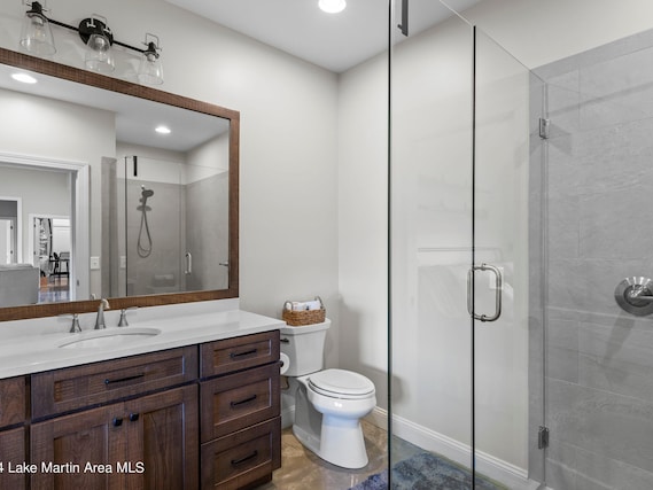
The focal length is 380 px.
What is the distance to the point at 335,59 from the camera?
2.72 meters

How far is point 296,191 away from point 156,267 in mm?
1076

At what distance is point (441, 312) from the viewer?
4.60 feet

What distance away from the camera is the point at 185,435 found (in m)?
1.60

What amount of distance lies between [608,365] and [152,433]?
1846mm

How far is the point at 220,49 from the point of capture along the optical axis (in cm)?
231

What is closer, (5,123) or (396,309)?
(396,309)

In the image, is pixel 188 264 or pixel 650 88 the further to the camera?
pixel 188 264

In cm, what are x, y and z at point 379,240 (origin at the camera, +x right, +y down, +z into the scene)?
(37, -3, 267)

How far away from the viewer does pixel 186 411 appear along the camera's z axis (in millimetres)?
1606

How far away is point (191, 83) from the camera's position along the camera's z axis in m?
2.20

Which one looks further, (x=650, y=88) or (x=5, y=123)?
(x=5, y=123)

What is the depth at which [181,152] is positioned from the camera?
7.12 ft

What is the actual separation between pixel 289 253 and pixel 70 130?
1.42 meters

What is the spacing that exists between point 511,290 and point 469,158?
0.60m

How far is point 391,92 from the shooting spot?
1337 mm

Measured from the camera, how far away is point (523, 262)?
66.5 inches

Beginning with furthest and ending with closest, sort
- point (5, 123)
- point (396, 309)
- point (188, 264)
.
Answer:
1. point (188, 264)
2. point (5, 123)
3. point (396, 309)

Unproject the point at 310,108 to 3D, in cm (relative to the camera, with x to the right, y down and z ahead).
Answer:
(-12, -100, 278)

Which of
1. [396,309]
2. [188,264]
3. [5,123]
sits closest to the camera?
[396,309]

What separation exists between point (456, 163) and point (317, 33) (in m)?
1.53

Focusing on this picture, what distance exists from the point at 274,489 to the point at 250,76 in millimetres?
2387

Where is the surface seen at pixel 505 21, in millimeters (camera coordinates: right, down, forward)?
(926, -1156, 1957)
